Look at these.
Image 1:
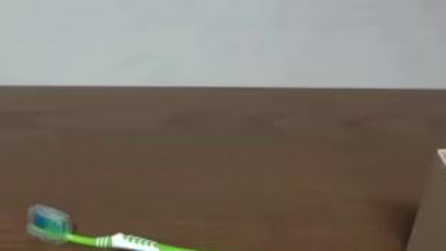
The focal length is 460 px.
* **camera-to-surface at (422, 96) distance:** 61.6 cm
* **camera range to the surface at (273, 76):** 62.1 cm
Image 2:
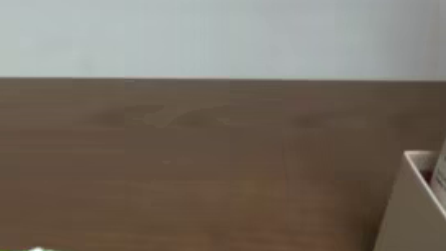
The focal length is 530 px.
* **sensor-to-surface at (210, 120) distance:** 54.0 cm
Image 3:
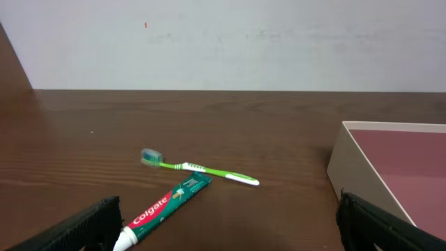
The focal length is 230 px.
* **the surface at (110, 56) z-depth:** 58.3 cm
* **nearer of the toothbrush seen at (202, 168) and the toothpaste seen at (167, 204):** the toothpaste
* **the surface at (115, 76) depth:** 61.3 cm
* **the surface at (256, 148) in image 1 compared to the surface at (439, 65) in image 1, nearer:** the surface at (256, 148) in image 1
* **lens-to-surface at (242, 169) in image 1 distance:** 45.1 cm
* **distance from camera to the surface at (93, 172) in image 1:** 43.9 cm
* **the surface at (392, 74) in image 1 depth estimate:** 62.1 cm
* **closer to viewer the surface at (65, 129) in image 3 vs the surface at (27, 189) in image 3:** the surface at (27, 189) in image 3
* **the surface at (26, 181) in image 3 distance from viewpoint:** 33.8 cm
